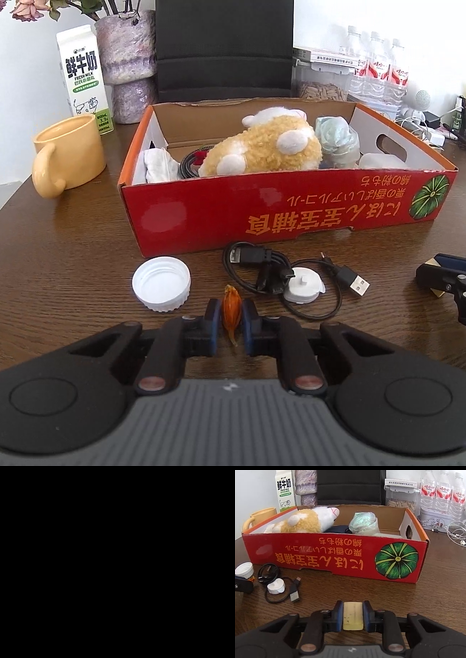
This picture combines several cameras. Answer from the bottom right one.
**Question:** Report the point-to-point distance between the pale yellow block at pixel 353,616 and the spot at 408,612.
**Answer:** 0.085 m

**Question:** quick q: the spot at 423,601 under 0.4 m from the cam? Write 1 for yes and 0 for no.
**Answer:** 1

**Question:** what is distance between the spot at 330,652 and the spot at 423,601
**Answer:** 0.170 m

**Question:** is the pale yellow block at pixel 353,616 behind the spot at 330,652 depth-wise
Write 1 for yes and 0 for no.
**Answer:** 1

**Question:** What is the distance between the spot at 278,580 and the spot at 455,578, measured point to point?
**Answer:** 0.301 m

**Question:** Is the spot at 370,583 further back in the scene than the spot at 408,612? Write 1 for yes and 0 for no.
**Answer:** 1

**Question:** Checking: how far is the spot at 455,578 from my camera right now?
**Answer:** 0.220 m

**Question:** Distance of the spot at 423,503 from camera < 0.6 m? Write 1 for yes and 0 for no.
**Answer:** 1

